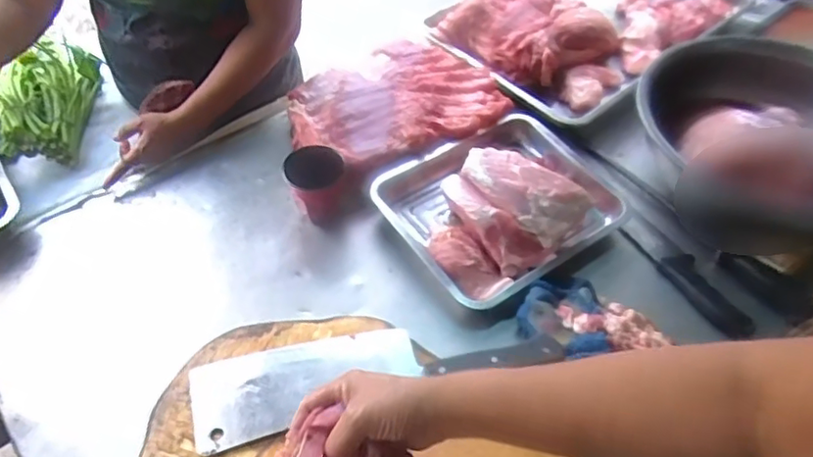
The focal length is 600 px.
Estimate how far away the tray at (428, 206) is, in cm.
84.7
